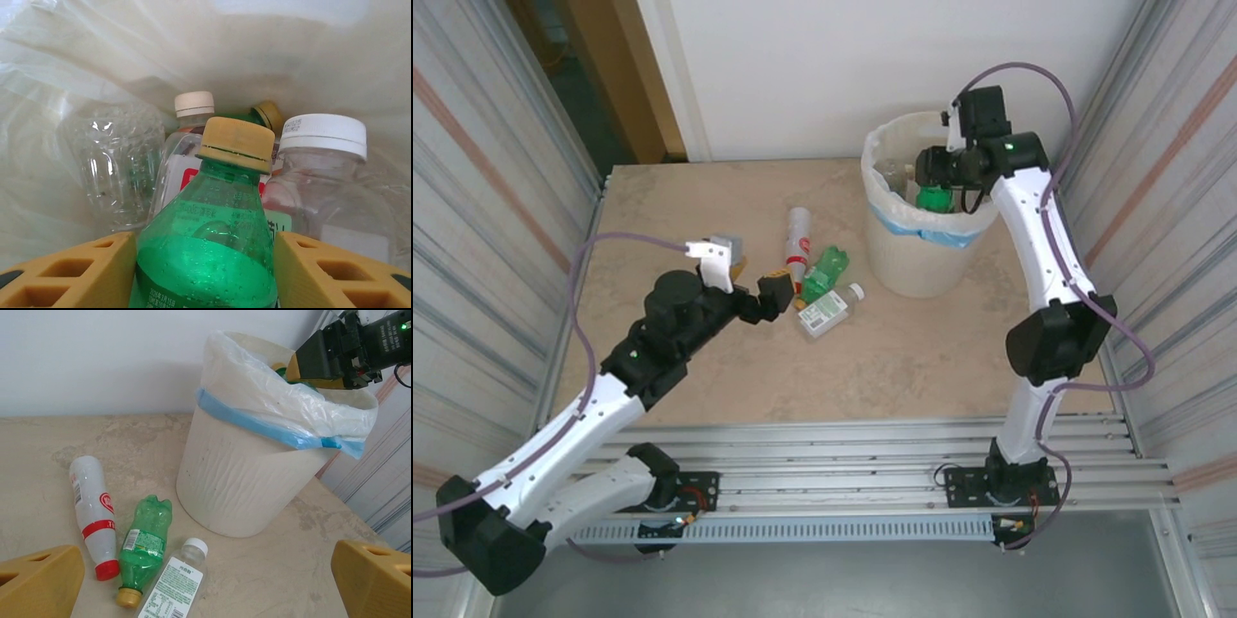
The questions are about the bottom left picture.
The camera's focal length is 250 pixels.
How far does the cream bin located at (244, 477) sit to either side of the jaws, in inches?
right by 2 in
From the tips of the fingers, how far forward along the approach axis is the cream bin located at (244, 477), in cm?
~25 cm
